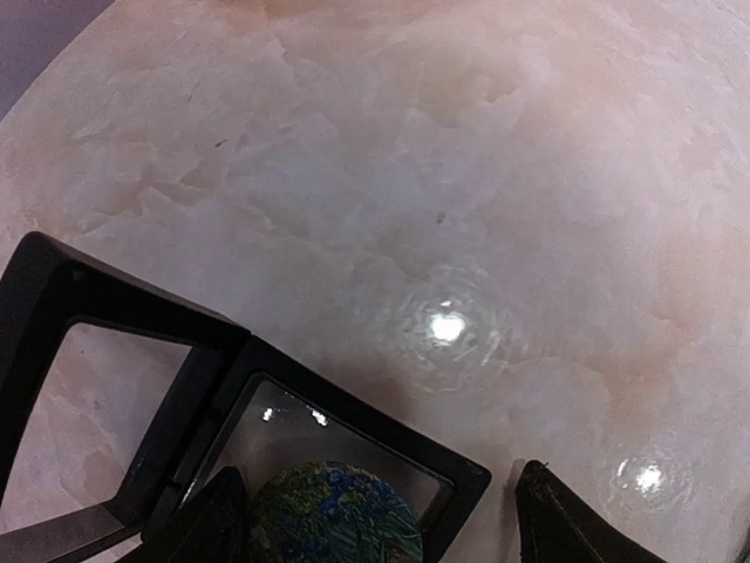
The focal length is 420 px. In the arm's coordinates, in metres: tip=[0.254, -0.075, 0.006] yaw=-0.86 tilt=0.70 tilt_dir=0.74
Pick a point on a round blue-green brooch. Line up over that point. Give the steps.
Round blue-green brooch: pixel (324, 510)
Spot straight below the gripper: (381, 487)
Offset right in the picture: about -0.013 m
Offset up in the picture: about -0.001 m
Picture right, in the arm's axes = (cos(yaw), sin(yaw)) = (cos(-0.86), sin(-0.86)) = (0.652, -0.758)
Picture up, in the arm's axes = (-sin(yaw), cos(yaw)) = (0.758, 0.652)
Move = offset right * picture right + offset up * picture up = -0.013 * (0.652, -0.758) + (-0.001) * (0.758, 0.652) = (-0.009, 0.009) m
Goal = tip + move = (0.254, -0.075) + (-0.009, 0.009) = (0.245, -0.066) m
Length of the move = sqrt((-0.009)^2 + 0.009^2) = 0.013 m
Lined up before the move (within 0.02 m)? 0.013 < 0.02, so yes
